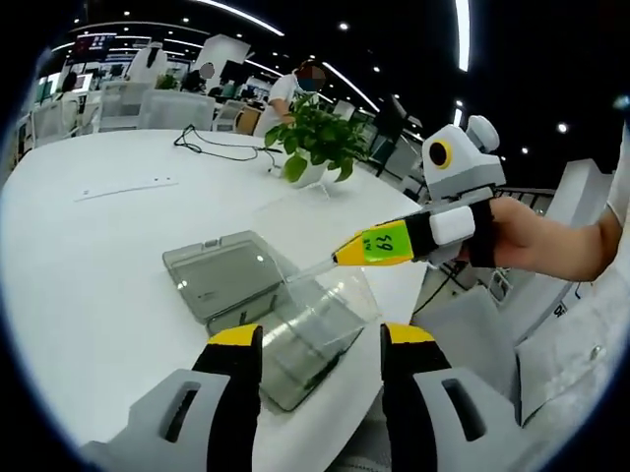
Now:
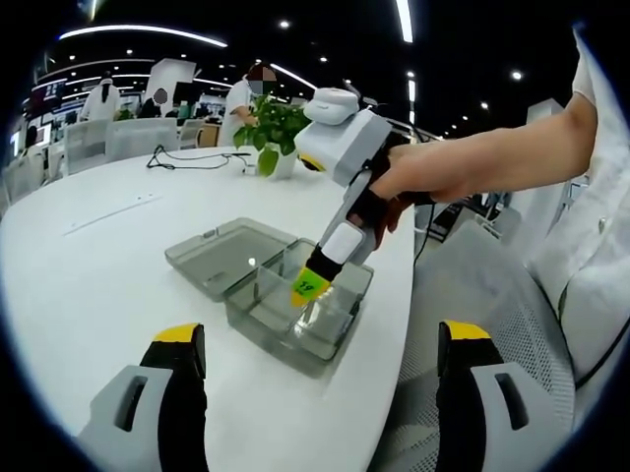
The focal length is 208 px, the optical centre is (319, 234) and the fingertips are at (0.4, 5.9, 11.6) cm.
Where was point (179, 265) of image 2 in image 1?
[174, 271]
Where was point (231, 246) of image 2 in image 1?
[232, 261]
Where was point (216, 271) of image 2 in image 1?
[208, 289]
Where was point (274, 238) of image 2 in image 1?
[275, 263]
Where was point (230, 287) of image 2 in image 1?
[219, 312]
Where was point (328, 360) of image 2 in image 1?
[288, 411]
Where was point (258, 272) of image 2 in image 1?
[249, 300]
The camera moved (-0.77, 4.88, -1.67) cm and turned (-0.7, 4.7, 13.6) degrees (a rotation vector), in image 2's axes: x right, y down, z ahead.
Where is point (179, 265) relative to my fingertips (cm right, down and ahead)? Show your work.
Match in image 1: (174, 271)
Lens distortion: too large to triangulate
Depth by eye ≈ 20.1 cm
Right of the camera ≈ -16.4 cm
Down from the camera ≈ 3.5 cm
From the fingertips = (right, down, depth) - fingertips = (-16.4, 3.5, 20.1) - (0.4, 5.9, 11.6) = (-16.8, -2.4, 8.5) cm
Between the fingers? no
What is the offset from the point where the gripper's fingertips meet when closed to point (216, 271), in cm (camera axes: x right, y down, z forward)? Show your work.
Match in image 1: (208, 289)
Lens distortion: too large to triangulate
Depth by eye ≈ 21.8 cm
Right of the camera ≈ -12.1 cm
Down from the camera ≈ 4.3 cm
From the fingertips = (right, down, depth) - fingertips = (-12.1, 4.3, 21.8) - (0.4, 5.9, 11.6) = (-12.5, -1.6, 10.2) cm
Between the fingers? no
